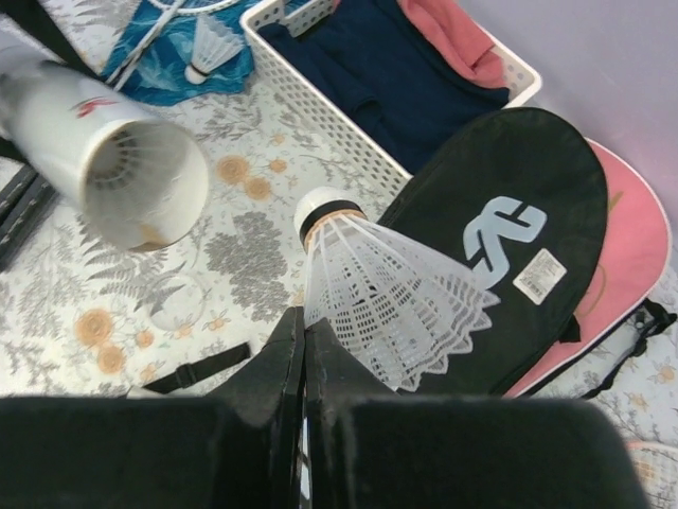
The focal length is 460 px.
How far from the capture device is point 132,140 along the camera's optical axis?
0.718ft

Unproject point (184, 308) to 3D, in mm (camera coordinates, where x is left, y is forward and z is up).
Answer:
(169, 489, -58)

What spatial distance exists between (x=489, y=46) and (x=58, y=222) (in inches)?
21.11

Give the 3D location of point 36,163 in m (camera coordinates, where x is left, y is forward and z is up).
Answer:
(0.166, 0.240, 0.050)

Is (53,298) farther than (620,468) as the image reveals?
Yes

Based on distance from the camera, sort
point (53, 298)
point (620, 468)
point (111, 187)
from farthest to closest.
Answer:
point (53, 298), point (111, 187), point (620, 468)

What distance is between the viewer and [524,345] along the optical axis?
1.559ft

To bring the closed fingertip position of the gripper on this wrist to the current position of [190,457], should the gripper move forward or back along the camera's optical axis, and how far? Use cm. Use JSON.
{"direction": "back", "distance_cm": 11.8}

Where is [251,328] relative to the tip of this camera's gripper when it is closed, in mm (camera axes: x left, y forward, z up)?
(84, 339, -59)

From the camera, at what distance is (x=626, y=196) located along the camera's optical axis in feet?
1.79

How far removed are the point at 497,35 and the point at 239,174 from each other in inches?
15.00

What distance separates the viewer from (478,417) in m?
0.03

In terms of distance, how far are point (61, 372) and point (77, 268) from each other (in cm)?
11.4

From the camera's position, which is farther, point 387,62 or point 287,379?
point 387,62

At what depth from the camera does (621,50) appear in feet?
1.62

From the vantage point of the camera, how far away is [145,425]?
32mm

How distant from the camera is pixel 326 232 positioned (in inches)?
6.32

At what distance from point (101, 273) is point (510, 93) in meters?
0.51

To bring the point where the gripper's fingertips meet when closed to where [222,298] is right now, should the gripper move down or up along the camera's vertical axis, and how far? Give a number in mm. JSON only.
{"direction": "down", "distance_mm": 28}

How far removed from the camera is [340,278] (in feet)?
0.53

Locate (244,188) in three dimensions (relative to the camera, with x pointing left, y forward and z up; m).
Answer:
(0.114, 0.543, 0.079)

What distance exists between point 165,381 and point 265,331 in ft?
0.37

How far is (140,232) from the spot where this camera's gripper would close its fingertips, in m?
0.12

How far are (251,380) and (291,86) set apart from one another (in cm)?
50.6

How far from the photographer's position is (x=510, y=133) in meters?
0.48

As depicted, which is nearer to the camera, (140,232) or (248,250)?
(140,232)

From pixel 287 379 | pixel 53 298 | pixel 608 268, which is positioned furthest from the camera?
pixel 608 268
